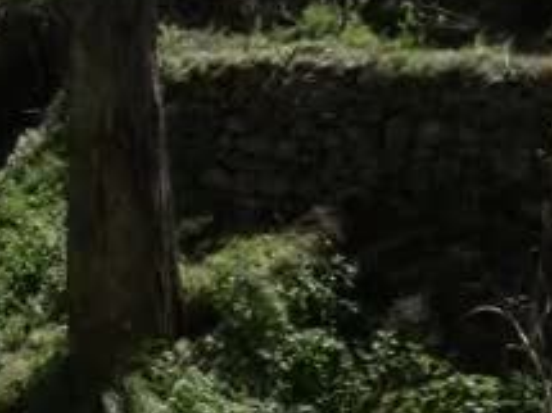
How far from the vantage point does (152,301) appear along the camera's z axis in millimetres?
6049

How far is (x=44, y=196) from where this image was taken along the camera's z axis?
8.45 meters

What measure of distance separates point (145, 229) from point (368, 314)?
1205 millimetres

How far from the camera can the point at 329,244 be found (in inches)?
256

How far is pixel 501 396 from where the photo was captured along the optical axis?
545cm

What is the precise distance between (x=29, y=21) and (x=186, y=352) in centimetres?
921

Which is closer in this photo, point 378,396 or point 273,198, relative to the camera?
point 378,396

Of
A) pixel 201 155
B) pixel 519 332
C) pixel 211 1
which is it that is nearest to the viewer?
pixel 519 332

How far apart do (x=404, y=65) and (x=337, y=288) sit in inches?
54.2

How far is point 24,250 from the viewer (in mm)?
7848

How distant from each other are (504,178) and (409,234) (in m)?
0.57

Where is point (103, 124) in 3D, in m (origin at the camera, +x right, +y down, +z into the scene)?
(-0.85, -0.41, 5.84)

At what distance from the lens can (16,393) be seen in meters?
6.42

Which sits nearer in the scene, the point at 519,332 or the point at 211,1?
the point at 519,332

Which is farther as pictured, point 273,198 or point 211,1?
point 211,1

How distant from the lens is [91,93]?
5.85m

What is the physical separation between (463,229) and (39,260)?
288cm

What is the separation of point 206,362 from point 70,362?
2.48 ft

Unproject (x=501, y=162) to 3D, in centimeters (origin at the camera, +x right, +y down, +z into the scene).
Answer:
(114, -23, 628)

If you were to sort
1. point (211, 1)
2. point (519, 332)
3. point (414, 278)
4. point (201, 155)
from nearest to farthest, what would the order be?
point (519, 332)
point (414, 278)
point (201, 155)
point (211, 1)

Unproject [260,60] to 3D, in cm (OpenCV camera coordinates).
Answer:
(-10, -91, 739)

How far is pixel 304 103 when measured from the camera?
709cm

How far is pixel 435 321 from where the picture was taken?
5.96m
